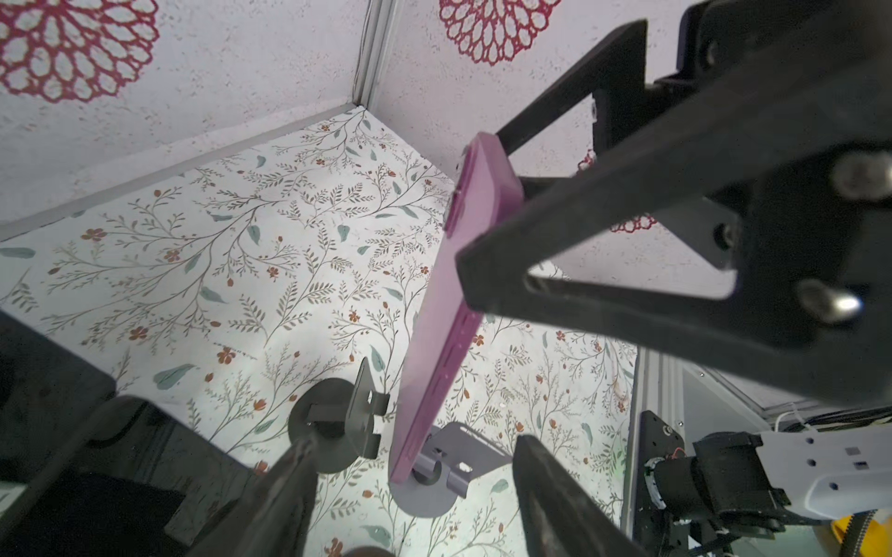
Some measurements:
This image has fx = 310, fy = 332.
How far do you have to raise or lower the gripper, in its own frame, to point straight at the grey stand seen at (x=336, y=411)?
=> down by 15.7 cm
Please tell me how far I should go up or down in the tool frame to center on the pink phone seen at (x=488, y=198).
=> up by 6.8 cm
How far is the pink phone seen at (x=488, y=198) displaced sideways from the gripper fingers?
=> right by 1.9 cm
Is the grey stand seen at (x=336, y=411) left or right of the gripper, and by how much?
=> left by 7.8 cm
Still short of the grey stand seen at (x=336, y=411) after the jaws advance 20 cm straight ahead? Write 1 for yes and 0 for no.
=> 0
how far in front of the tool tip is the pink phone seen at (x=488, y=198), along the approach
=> 2.0 cm
